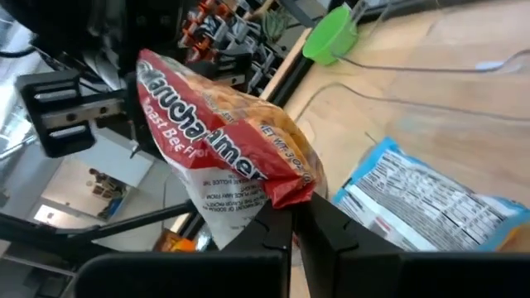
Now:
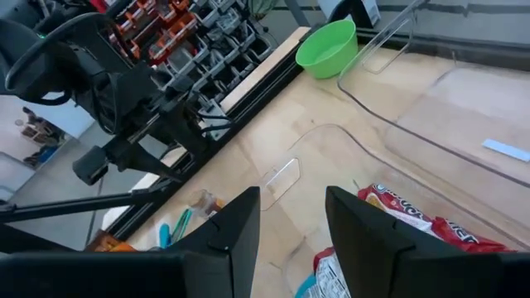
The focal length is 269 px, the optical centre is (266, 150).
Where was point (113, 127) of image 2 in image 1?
moved
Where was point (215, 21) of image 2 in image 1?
[235, 50]
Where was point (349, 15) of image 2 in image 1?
[345, 2]
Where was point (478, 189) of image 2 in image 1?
[477, 106]
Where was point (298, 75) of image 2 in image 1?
[310, 68]
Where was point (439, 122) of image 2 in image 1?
[435, 63]
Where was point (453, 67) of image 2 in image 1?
[441, 15]
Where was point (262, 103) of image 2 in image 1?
[282, 101]
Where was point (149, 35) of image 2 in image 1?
hidden
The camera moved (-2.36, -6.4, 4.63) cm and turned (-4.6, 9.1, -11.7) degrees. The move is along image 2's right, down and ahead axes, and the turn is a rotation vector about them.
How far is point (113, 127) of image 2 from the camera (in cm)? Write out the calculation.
In image 1: it moved, so can't triangulate
Estimated depth ≈ 31.8 cm
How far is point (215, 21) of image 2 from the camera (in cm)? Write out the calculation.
In image 1: (235, 50)
Lens distortion: small
With the camera's turn undone = (235, 50) rotated by (4.6, -9.1, 11.7) degrees = (214, 13)
Parallax in y = 13 − 21 = -8 px, too small to triangulate
Estimated depth ≈ 195.8 cm
